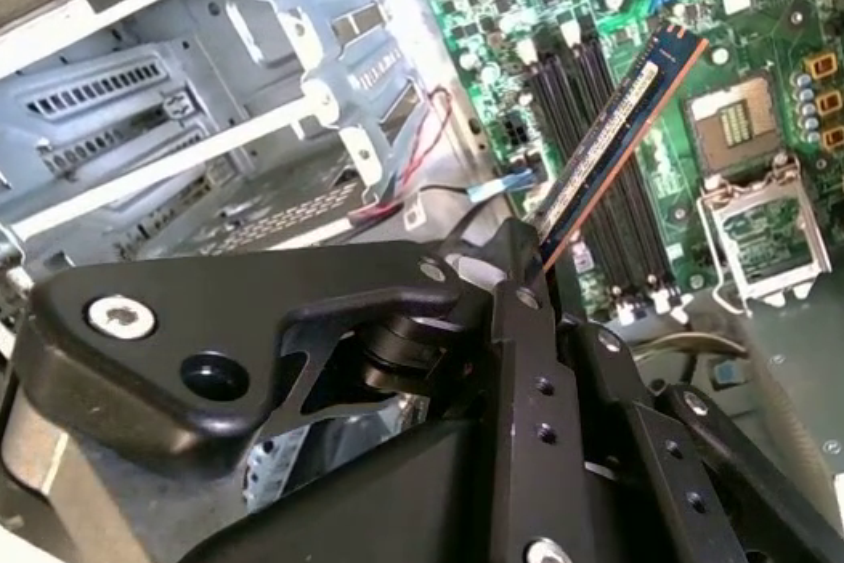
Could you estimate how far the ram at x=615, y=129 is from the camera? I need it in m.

I'd estimate 0.137 m.

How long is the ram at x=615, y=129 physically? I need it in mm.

Roughly 54 mm at its longest.

